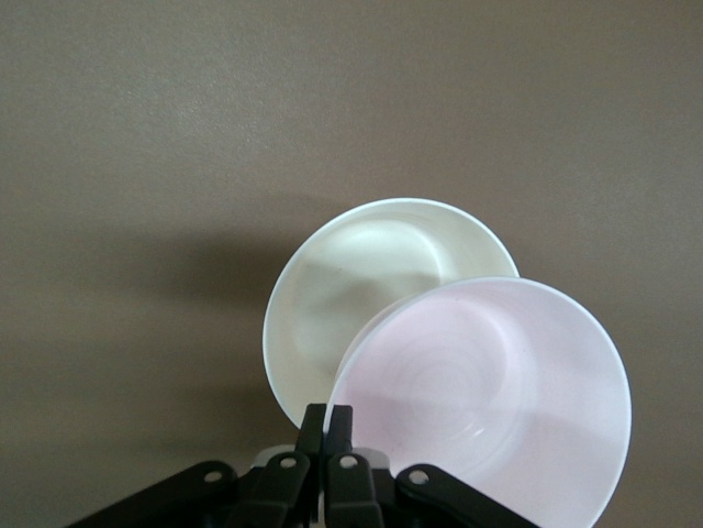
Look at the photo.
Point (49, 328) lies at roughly 20 cm from the camera.
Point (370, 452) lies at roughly 15 cm from the camera.
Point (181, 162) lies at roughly 19 cm from the camera.
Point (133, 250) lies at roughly 20 cm from the camera.
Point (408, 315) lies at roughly 19 cm from the camera.
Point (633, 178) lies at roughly 25 cm from the camera.
